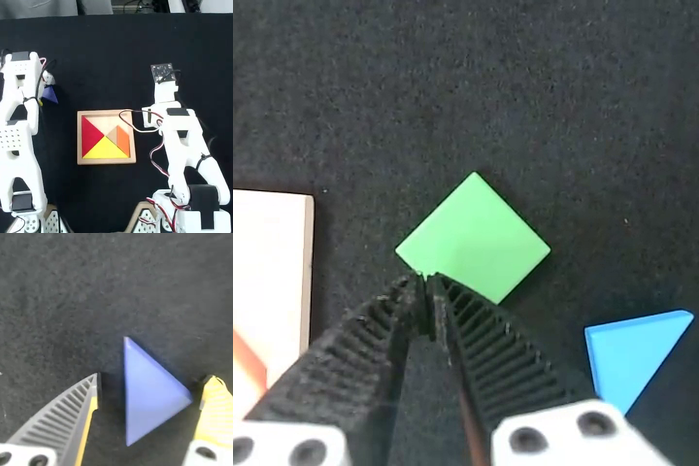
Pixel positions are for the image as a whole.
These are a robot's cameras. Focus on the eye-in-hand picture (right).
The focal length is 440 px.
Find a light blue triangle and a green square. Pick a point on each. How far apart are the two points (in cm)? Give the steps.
Light blue triangle: pixel (636, 354), depth ≈ 14.2 cm
Green square: pixel (475, 238), depth ≈ 13.8 cm
Gap across the image ≈ 6.4 cm
Depth gap = 14.2 - 13.8 = 0.4 cm
Distance = √(gap across the image² + depth gap²) = √(6.4² + 0.4²) = 6.4 cm
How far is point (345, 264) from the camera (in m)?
0.147
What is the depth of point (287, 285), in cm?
14.2
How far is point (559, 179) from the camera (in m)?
0.147
